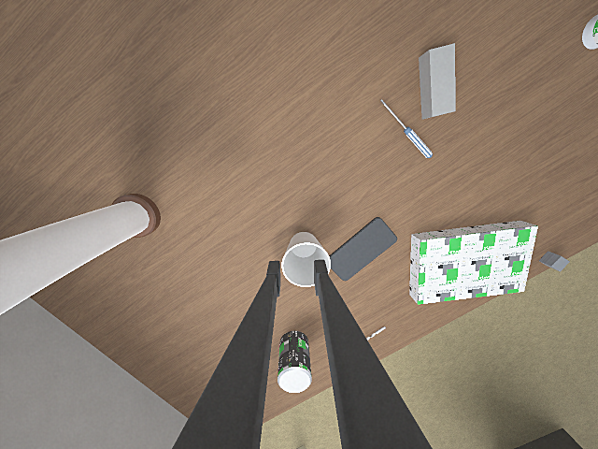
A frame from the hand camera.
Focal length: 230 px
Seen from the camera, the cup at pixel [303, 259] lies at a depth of 19.9 inches.
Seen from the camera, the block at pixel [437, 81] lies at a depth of 15.3 inches.
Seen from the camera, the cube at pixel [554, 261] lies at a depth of 20.1 inches.
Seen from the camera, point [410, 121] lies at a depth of 17.2 inches.
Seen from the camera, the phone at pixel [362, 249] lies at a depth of 19.9 inches.
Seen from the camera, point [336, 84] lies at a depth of 16.3 inches.
